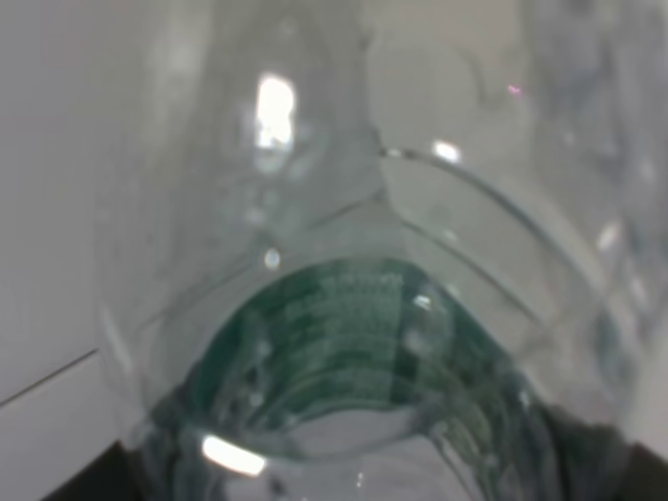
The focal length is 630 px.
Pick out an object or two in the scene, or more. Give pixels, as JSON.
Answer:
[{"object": "small clear plastic bottle", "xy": [334, 313]}]

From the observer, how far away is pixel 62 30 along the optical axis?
0.319 m

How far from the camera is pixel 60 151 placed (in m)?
0.337

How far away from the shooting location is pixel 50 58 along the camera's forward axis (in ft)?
1.051

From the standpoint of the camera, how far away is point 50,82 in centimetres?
32.4

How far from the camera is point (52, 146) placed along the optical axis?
33.4cm
